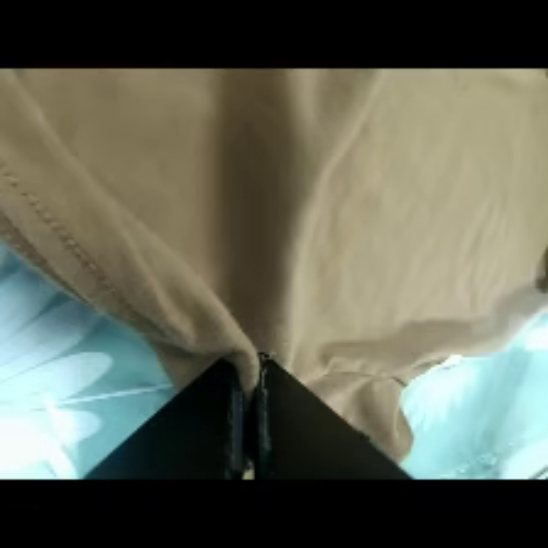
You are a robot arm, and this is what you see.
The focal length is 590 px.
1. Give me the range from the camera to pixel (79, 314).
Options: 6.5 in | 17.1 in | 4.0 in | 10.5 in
6.5 in
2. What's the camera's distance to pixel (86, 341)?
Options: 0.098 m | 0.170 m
0.170 m
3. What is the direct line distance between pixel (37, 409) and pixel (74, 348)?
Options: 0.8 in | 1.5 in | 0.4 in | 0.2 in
0.8 in
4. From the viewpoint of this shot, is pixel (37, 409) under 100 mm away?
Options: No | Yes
No
